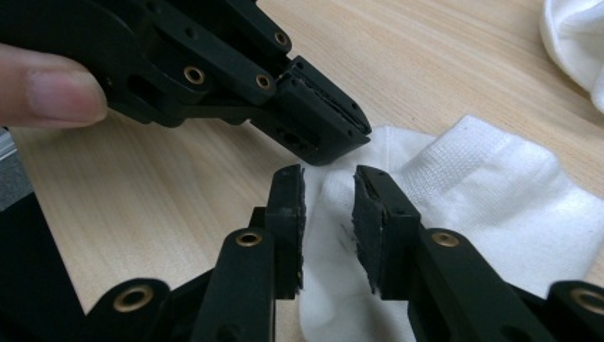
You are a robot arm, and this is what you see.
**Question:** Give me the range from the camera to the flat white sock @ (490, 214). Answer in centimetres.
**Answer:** 10.1 centimetres

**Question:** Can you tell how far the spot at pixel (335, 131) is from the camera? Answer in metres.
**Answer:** 0.107 metres

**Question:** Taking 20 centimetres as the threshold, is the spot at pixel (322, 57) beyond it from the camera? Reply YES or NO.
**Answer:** NO

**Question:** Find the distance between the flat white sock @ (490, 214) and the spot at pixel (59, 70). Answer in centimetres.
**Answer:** 12.9 centimetres

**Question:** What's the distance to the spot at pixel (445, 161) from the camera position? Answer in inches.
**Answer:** 4.1 inches

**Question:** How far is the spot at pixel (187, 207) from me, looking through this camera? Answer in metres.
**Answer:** 0.132 metres

